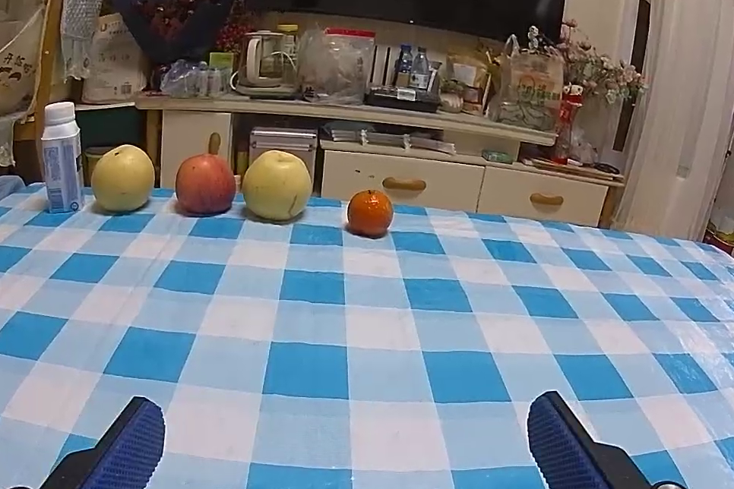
[request] Turn this picture upside down. Is the red apple then on the left or right of the white bottle seen at column 61, row 137?
A. right
B. left
[reply] B
[request] A tight bounding box around the white bottle seen at column 61, row 137 must grow to also include the red apple. Which side edge has to be pushed outward, the right or left one?
A. right
B. left
[reply] A
